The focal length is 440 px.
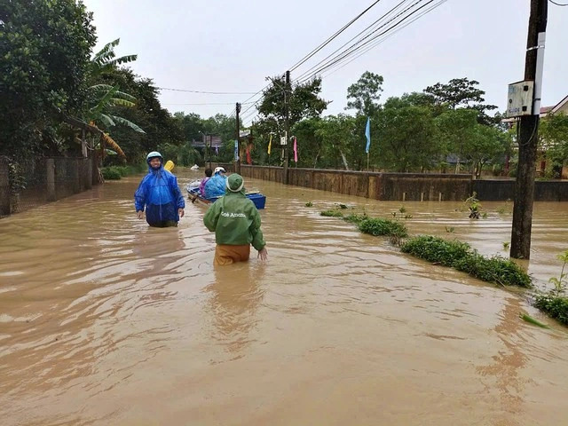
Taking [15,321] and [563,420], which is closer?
[563,420]

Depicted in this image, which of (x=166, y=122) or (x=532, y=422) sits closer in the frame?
(x=532, y=422)

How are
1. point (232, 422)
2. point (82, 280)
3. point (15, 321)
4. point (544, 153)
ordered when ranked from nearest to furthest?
point (232, 422)
point (15, 321)
point (82, 280)
point (544, 153)

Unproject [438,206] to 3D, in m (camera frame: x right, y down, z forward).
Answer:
(6.28, -0.27, 18.03)

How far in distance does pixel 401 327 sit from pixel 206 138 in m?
63.2

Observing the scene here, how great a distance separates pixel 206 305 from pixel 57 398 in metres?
2.05

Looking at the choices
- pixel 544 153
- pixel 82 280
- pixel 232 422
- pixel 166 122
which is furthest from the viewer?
pixel 166 122

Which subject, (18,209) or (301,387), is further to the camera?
(18,209)

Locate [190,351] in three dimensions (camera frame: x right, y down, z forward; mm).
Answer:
(-781, 1151, 3709)

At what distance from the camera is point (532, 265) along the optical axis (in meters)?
7.39

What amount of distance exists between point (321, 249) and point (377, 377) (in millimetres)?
5027

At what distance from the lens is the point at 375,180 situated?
2023 centimetres

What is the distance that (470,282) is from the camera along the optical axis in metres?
6.30

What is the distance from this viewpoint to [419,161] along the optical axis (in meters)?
26.2

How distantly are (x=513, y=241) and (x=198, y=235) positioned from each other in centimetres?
602

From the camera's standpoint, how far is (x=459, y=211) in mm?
16172

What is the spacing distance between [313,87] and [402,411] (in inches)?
1475

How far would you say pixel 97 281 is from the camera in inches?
228

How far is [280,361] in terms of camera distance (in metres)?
3.55

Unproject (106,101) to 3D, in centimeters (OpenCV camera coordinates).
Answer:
(-809, -506, 2022)

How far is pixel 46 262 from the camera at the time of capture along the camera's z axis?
22.1 feet

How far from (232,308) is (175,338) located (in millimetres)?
941

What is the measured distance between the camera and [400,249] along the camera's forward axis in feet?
27.8
